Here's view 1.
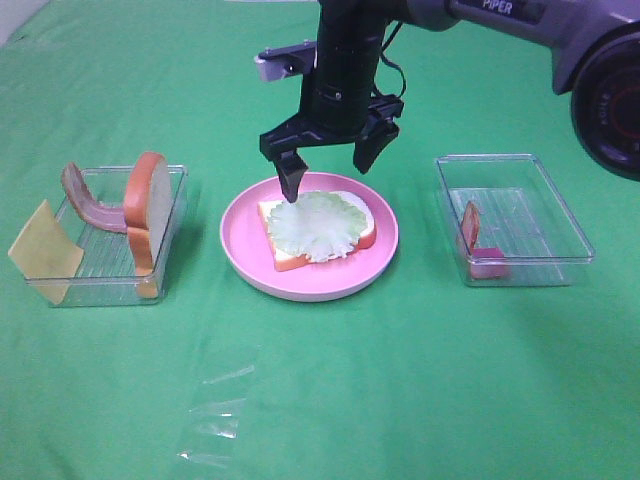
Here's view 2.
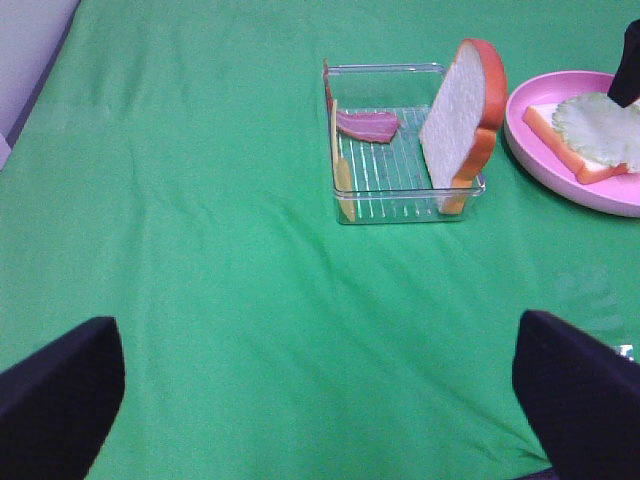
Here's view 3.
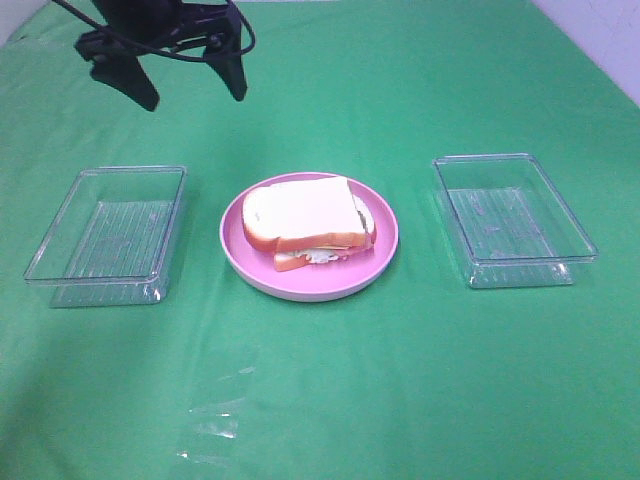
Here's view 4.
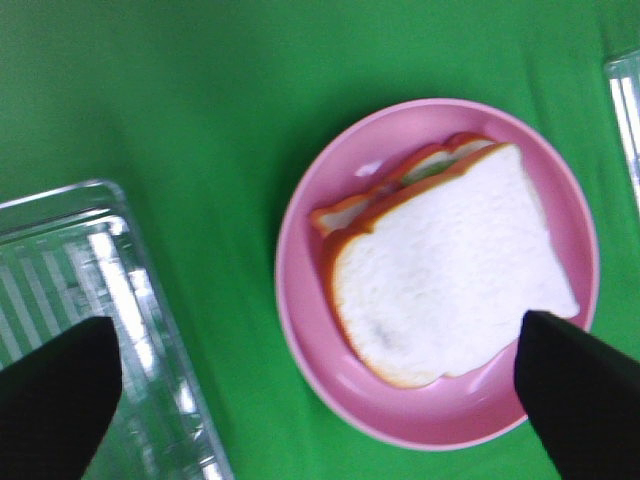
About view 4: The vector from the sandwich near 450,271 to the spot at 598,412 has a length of 19.4 cm.
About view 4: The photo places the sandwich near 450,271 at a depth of 28.4 cm.
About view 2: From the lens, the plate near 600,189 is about 48.4 cm away.
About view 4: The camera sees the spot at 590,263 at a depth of 31.3 cm.
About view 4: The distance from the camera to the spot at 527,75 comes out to 32.6 cm.
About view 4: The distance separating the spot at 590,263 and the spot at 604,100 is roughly 11.8 cm.
